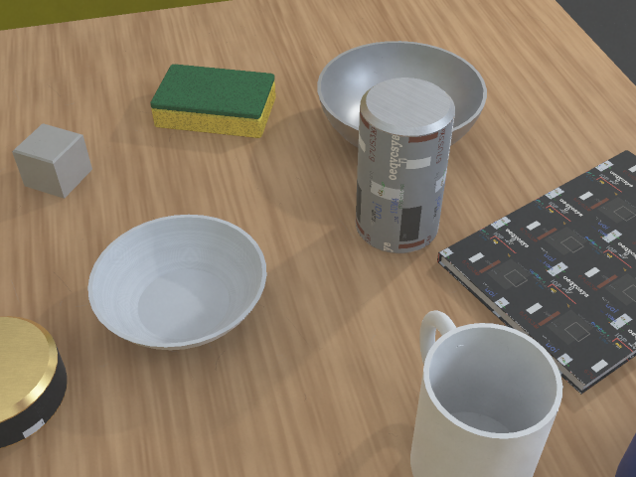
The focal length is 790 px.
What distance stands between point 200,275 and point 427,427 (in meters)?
0.23

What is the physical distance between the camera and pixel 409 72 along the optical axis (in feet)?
2.42

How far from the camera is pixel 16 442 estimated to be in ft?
1.62

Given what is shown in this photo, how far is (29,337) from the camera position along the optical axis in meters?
0.51

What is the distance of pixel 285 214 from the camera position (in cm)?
64.3

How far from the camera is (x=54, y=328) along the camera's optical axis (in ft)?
1.85

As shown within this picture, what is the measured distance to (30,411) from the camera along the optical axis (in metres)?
0.49

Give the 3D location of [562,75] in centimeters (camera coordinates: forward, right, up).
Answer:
(78.0, 24.3, 16.2)

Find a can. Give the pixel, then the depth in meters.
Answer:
(402, 163), 0.542 meters

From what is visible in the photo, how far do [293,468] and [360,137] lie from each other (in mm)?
229

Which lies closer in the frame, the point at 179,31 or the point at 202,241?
the point at 202,241

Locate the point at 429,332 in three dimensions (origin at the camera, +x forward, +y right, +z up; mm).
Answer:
(488, 69, -58)

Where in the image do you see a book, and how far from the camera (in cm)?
(602, 265), 58.5 cm

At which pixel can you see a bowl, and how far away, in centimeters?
(177,281), 58.7 centimeters

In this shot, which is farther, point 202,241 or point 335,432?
point 202,241

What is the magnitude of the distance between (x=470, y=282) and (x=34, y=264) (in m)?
0.33

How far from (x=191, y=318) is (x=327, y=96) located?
24.8cm

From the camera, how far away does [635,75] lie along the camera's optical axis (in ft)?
7.79

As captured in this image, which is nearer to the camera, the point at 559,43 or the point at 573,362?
the point at 573,362

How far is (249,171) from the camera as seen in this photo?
681 millimetres
